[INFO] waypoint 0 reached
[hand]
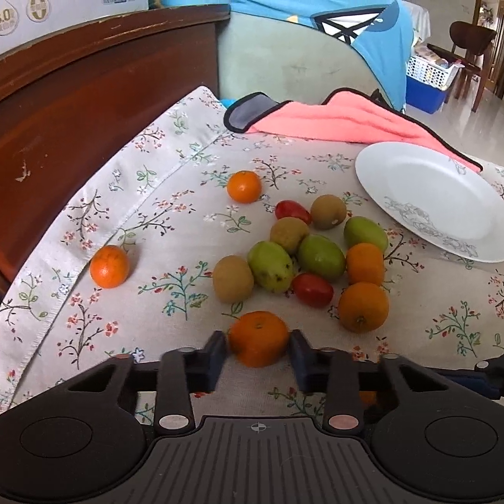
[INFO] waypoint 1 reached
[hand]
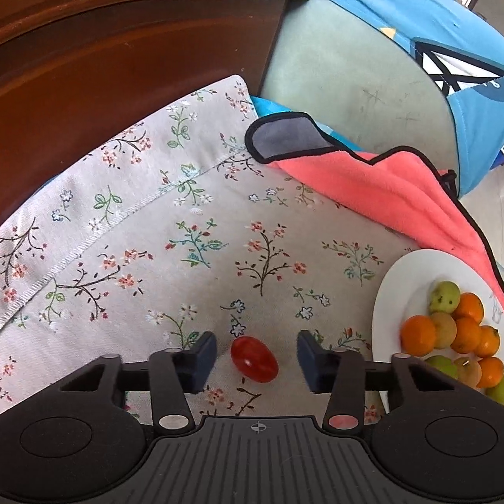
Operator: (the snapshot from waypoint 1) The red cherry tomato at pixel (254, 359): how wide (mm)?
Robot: 21
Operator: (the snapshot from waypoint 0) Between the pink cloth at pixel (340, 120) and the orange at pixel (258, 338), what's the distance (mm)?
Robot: 310
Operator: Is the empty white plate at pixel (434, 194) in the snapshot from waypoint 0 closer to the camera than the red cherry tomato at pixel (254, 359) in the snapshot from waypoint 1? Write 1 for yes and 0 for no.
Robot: 0
